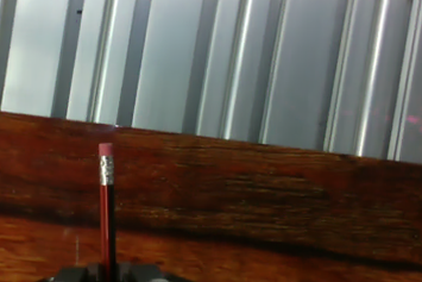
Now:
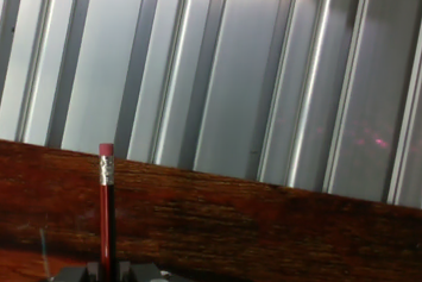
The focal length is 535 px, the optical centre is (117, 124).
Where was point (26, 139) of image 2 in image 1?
[98, 119]
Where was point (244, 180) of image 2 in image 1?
[314, 151]
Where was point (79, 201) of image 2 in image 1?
[152, 178]
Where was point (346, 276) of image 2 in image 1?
[416, 241]
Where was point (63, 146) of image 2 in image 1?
[134, 125]
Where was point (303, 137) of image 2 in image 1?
[369, 107]
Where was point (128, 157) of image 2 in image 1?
[198, 133]
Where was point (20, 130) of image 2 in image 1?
[91, 109]
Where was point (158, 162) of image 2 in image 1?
[228, 136]
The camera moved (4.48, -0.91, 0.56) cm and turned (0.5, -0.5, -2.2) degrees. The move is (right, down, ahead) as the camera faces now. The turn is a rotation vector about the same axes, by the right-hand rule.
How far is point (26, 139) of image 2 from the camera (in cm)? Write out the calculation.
Same point in image 1: (98, 119)
Lens distortion: small
With the camera's turn undone = (98, 119) rotated by (-0.5, 0.5, 2.2) degrees = (103, 123)
Shift in x = 103 - 26 = 77 px
Pixels from centre = 103 - 117 = -14 px
Depth = (focal length * move right - pixels from centre * move ahead) / shift = (535 * 4.48 - (-14) * 0.56) / 77 = (2396.8 - (-7.84)) / 77 = 2404.64 / 77 = 31.2 cm
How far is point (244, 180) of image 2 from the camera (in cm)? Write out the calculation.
Same point in image 1: (314, 151)
Lens distortion: small
With the camera's turn undone = (314, 151) rotated by (-0.5, 0.5, 2.2) degrees = (318, 163)
Shift in x = 318 - 244 = 74 px
Pixels from centre = 318 - 117 = 201 px
Depth = (focal length * move right - pixels from centre * move ahead) / shift = (535 * 4.48 - 201 * 0.56) / 74 = (2396.8 - 112.56) / 74 = 2284.24 / 74 = 30.9 cm
